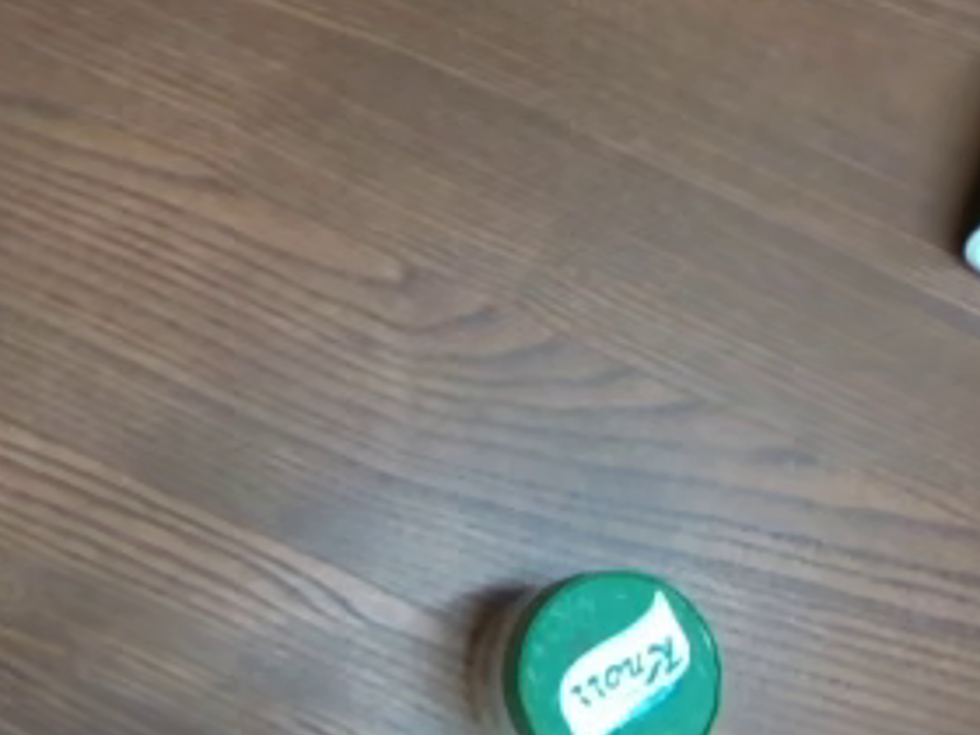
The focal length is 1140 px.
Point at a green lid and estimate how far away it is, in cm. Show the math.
Position in the image: (610, 659)
Edge pixels: (505, 677), (719, 677)
Apparent size = 719 - 505 = 214 px
Physical size ≈ 6.7 cm
Distance = focal length × physical size / apparent size = 1140 × 6.7 / 214 = 35.7 cm
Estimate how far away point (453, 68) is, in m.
0.481
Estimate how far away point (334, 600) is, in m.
0.422
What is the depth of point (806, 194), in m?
0.499
